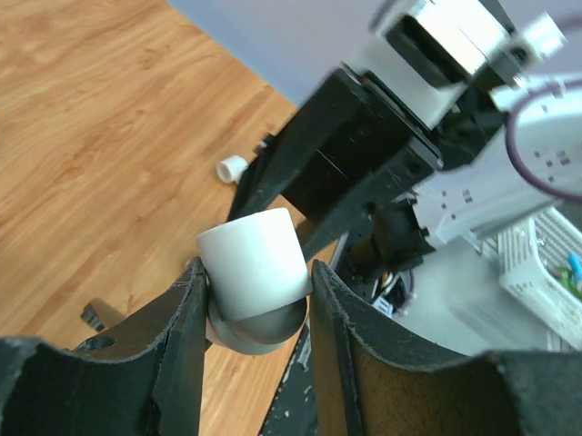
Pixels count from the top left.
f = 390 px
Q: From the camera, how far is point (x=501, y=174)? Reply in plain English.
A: From the lens, point (x=501, y=174) is about 19.1 in away.
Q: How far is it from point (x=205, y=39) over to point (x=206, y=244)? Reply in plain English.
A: The Euclidean distance from point (x=205, y=39) to point (x=206, y=244) measures 28.0 in.
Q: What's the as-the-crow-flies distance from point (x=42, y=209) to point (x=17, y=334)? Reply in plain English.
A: The Euclidean distance from point (x=42, y=209) to point (x=17, y=334) measures 5.6 in.
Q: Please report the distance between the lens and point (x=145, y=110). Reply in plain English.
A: From the lens, point (x=145, y=110) is about 22.7 in away.
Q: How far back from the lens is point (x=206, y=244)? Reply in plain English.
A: The range from the camera to point (x=206, y=244) is 5.0 in.
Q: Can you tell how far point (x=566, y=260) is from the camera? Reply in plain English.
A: Point (x=566, y=260) appears at a camera distance of 38.4 in.
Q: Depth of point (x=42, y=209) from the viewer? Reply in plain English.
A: The estimated depth of point (x=42, y=209) from the camera is 16.9 in.
